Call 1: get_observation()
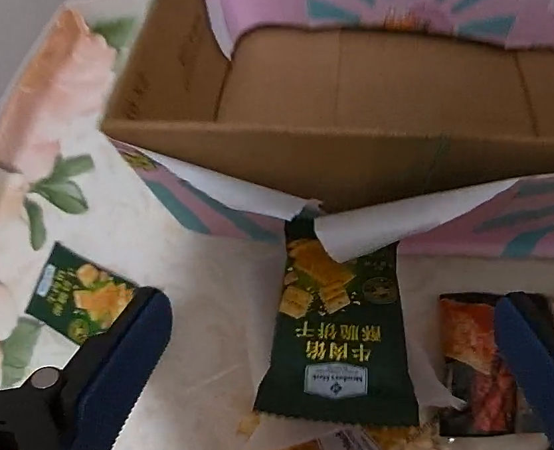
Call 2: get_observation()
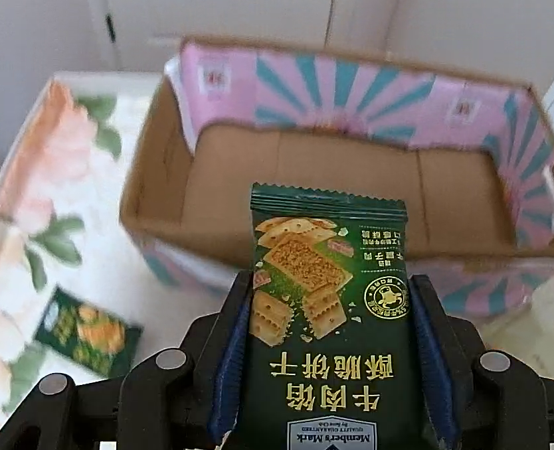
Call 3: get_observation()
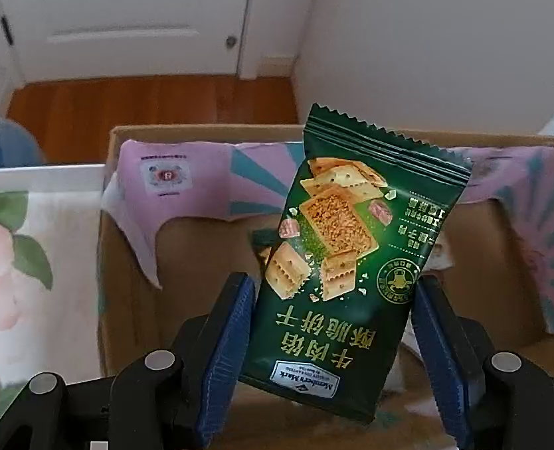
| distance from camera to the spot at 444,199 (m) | 0.108 |
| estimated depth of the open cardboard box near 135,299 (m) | 0.199 |
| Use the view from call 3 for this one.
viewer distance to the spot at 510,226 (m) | 0.315 |
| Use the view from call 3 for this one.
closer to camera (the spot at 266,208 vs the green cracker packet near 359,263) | green cracker packet near 359,263 |
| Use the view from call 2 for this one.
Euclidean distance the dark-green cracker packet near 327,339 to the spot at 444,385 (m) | 0.032 |
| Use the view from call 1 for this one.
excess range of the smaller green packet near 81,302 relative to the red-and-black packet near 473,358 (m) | 0.047 |
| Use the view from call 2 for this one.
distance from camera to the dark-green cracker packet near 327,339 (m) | 0.097 |
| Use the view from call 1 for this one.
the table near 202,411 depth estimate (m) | 0.187 |
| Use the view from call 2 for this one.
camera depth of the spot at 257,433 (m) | 0.085 |
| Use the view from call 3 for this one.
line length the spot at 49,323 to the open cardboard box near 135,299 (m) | 0.095 |
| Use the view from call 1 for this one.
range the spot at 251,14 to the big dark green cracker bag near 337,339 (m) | 0.227 |
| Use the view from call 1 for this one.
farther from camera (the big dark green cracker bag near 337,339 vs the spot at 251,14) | spot at 251,14 |
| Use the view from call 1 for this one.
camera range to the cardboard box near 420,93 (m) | 0.239 |
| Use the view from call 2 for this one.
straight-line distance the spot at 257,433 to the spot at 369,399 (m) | 0.027 |
